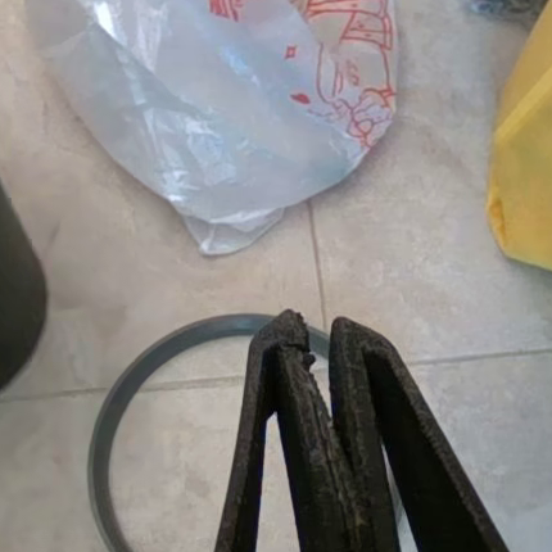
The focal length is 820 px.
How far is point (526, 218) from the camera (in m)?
0.64
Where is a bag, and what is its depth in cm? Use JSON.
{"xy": [215, 43], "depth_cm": 59.5}
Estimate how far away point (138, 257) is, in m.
0.69
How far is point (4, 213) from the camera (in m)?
0.51
